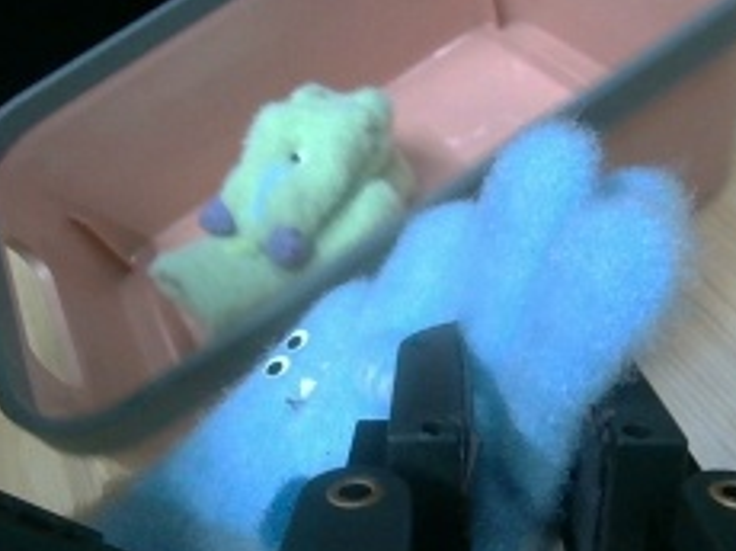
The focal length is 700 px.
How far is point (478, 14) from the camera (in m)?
0.362
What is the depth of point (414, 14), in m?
0.347
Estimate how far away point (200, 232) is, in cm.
34.6
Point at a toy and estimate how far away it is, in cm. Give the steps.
Location: (318, 187)
Opposite edges: (152, 270), (389, 129)
Size in pixels = √((389 − 152)² + (270 − 129)²) = 276 px
Physical size ≈ 10.9 cm
Distance = focal length × physical size / size in pixels = 700 × 10.9 / 276 = 27.6 cm
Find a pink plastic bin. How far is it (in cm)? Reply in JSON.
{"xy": [491, 49], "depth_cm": 35.5}
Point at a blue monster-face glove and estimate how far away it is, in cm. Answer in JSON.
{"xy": [539, 264], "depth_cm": 9.4}
